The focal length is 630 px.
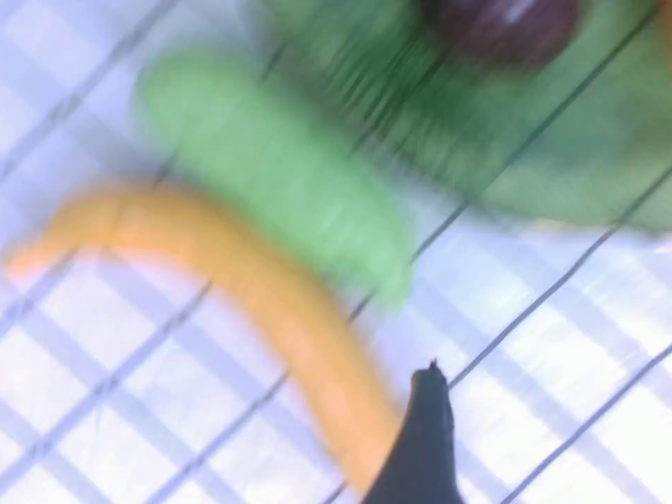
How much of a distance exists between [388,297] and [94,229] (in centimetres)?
11.3

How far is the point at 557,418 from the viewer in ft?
0.840

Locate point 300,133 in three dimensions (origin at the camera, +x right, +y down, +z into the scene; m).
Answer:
(-0.013, -0.043, 0.230)

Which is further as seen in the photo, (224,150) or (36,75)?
(36,75)

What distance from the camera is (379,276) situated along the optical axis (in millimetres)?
234

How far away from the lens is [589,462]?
25.4 cm

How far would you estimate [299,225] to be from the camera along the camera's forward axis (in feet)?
0.727

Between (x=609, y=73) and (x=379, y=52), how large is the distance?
0.091 m

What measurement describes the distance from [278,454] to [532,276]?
0.129 metres

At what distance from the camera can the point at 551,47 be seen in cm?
22.0

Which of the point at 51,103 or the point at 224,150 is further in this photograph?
the point at 51,103

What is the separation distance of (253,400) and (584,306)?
14.4 centimetres

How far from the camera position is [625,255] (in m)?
0.258

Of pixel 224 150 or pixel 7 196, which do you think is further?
pixel 7 196

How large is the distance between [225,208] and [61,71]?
4.07 inches

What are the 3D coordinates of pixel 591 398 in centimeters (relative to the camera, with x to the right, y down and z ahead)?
(10.4, 6.0, 25.5)

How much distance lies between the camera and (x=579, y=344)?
0.257 m

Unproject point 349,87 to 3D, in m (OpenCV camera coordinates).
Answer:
(0.005, -0.065, 0.251)

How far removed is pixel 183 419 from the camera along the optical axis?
271 mm

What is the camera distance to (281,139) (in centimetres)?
22.6

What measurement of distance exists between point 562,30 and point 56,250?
8.18 inches
